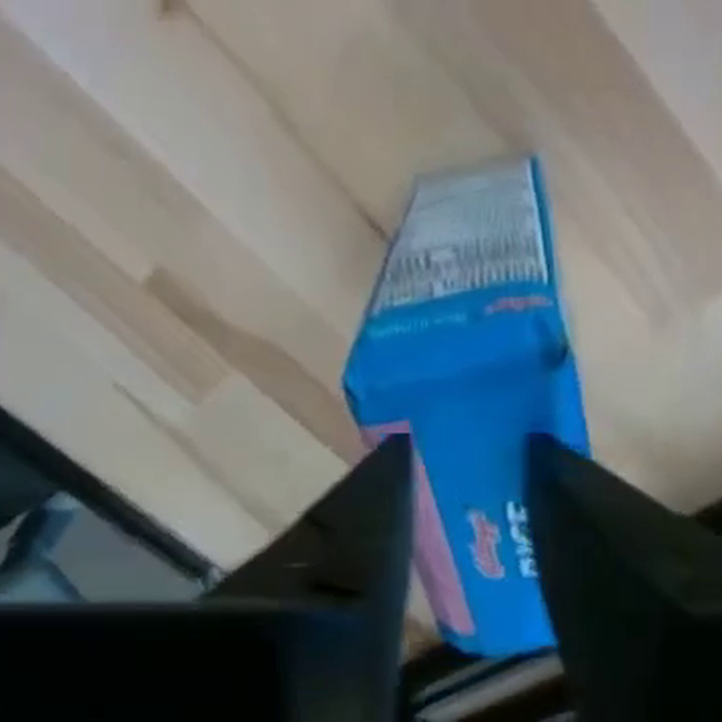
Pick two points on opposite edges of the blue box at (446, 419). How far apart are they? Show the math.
True size ~ 3.8 cm
Endpoints: (362, 434), (581, 396)
Size in pixels = sqrt((581 - 362)**2 + (434 - 396)**2) = 222 px
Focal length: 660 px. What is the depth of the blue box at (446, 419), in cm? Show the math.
Depth = focal length * true size / size in pixels = 660 * 3.8 / 222 = 11.3 cm
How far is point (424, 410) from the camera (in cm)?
11.0
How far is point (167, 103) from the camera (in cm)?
20.8
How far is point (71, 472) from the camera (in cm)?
29.2
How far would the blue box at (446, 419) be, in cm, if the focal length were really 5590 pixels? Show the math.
Depth = focal length * true size / size in pixels = 5590 * 3.8 / 222 = 95.7 cm
